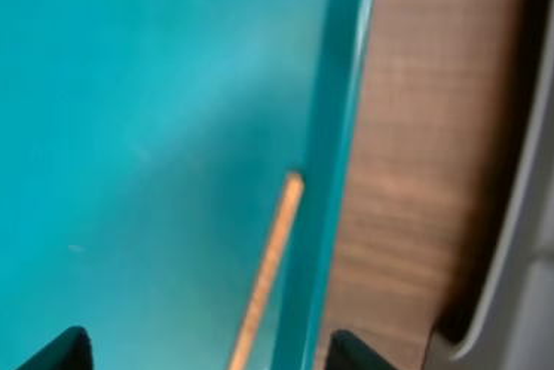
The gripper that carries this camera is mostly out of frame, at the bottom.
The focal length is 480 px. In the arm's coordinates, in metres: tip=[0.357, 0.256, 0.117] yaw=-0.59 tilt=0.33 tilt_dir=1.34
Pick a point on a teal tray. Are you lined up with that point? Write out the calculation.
Teal tray: at (73, 118)
Spot straight below the gripper: (241, 223)
Gap right in the picture ≈ -0.079 m
Gap up in the picture ≈ 0.047 m
Picture right, in the arm's axes = (cos(yaw), sin(yaw)) = (cos(-0.59), sin(-0.59)) = (0.831, -0.556)
Picture up, in the arm's axes = (-sin(yaw), cos(yaw)) = (0.556, 0.831)
Move = gap right × picture right + gap up × picture up = -0.079 × (0.831, -0.556) + 0.047 × (0.556, 0.831) = (-0.040, 0.083) m
Goal = tip + move = (0.357, 0.256) + (-0.040, 0.083) = (0.317, 0.339) m
Distance to move = √((-0.040)² + 0.083²) = 0.092 m
Lined up (within 0.02 m)? 0.092 ≥ 0.02, so no
